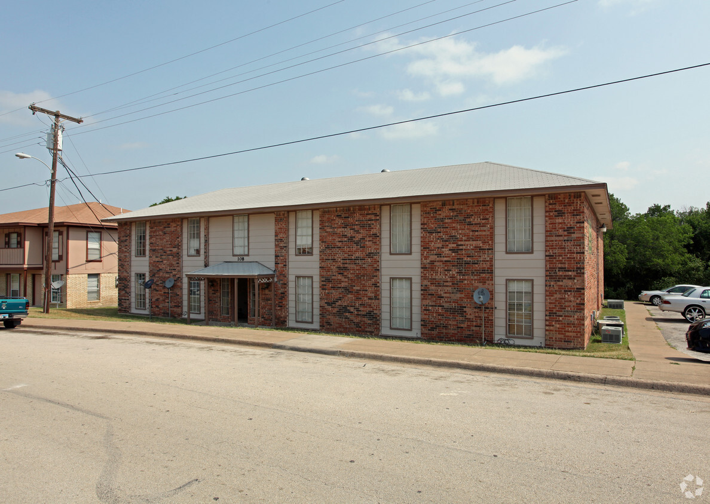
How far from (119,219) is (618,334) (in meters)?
22.1

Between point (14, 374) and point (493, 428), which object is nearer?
point (493, 428)

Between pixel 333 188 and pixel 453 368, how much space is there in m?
11.8

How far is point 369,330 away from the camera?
17156 millimetres

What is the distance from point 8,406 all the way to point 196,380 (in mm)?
3034

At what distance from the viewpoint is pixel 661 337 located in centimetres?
1592

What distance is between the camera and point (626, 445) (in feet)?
19.6

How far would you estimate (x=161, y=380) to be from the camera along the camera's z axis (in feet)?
30.8

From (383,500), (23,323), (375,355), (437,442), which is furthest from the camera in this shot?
(23,323)

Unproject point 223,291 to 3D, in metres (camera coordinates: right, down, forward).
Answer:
(-5.80, 1.72, 21.03)

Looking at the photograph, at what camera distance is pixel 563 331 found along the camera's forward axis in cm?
1412

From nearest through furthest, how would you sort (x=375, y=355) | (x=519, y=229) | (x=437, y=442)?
(x=437, y=442) → (x=375, y=355) → (x=519, y=229)

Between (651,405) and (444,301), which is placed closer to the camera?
(651,405)

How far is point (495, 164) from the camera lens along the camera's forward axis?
762 inches

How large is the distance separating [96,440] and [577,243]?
42.4ft

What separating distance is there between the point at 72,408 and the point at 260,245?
12.9 m

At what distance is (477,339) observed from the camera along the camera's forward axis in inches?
597

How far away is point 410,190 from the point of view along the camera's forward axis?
17.3 metres

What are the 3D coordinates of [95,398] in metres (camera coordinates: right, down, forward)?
(-4.37, 2.47, 8.05)

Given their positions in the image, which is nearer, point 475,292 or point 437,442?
point 437,442

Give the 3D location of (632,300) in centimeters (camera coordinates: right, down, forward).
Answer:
(2287, 397, 3944)

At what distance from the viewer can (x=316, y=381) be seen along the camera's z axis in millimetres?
9422

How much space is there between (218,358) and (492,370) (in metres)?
6.68
